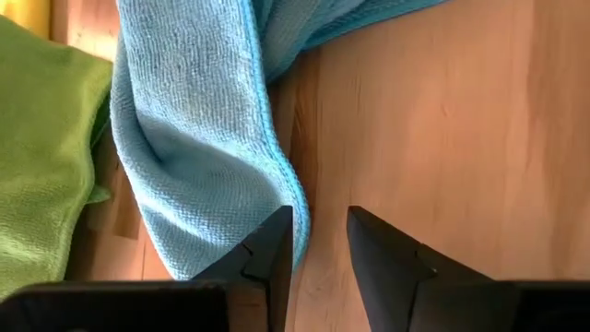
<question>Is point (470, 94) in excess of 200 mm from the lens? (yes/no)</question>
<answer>No</answer>
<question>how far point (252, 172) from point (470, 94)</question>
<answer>93 mm</answer>
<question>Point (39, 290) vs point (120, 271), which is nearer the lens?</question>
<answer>Point (39, 290)</answer>
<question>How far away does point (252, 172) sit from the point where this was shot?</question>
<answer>128 mm</answer>
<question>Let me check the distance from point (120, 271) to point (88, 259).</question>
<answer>27 mm</answer>
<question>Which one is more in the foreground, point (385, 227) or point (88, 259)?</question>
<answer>Point (385, 227)</answer>
